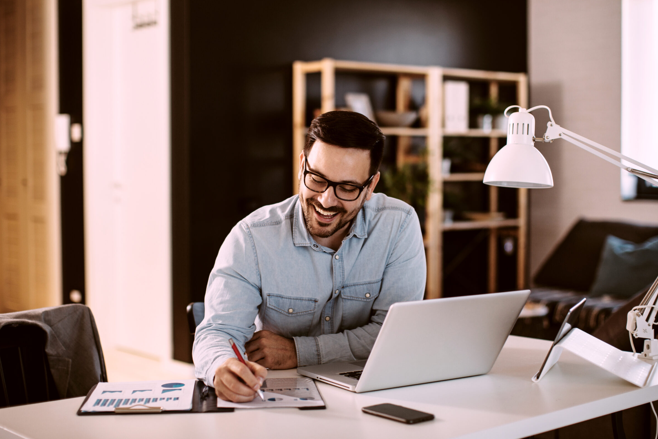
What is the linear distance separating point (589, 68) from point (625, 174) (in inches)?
36.5

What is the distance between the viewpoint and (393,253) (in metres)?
2.02

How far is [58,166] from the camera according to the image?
5.37 m

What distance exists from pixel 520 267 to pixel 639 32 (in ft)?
6.77

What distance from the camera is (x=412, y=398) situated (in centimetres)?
148

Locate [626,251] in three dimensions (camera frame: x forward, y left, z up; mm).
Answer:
(4787, -1951, -207)

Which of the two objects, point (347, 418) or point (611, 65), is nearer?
point (347, 418)

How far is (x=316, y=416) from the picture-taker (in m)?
1.36

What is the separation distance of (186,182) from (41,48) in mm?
2061

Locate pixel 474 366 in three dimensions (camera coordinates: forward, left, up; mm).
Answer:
(1647, -328, -331)

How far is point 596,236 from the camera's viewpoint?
532 centimetres

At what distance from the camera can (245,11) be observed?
4461 mm

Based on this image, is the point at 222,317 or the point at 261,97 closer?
the point at 222,317

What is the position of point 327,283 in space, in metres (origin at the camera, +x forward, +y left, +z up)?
(1.95, 0.00, -0.17)

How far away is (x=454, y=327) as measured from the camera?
59.4 inches

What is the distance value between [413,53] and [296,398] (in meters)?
4.48

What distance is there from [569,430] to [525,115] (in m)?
1.62

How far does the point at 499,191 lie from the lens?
6297 millimetres

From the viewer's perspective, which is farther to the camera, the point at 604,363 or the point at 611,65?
the point at 611,65

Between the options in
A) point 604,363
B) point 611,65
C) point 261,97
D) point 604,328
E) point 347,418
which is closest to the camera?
point 347,418

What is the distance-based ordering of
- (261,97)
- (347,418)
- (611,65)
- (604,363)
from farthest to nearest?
(611,65), (261,97), (604,363), (347,418)

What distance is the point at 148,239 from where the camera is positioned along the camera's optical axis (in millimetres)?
4839

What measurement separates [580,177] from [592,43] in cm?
108
